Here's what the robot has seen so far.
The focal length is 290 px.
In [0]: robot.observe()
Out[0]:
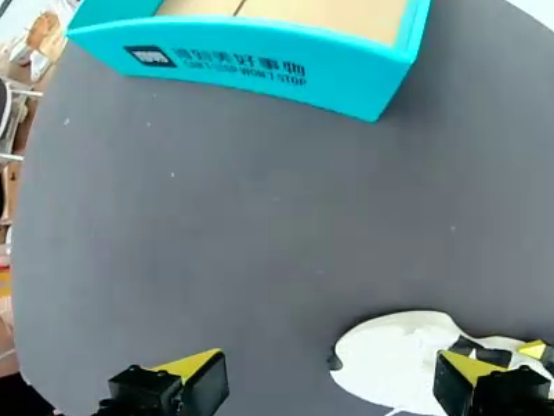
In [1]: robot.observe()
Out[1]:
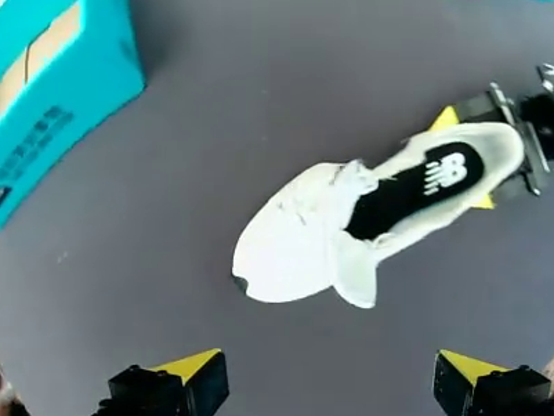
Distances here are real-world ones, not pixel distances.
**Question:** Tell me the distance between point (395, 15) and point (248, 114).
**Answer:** 23.5 centimetres.

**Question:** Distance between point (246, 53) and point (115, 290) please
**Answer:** 32.2 centimetres.

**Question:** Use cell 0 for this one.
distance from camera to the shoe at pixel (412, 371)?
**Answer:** 22.6 centimetres.

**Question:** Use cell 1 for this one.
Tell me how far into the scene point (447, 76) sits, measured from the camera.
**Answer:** 30.0 centimetres.

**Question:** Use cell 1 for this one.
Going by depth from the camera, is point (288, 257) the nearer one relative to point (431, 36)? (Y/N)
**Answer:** Y.

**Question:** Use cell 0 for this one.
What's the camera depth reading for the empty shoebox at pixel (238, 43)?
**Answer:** 21.5 centimetres.

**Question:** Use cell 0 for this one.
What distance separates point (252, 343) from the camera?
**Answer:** 31.7 centimetres.

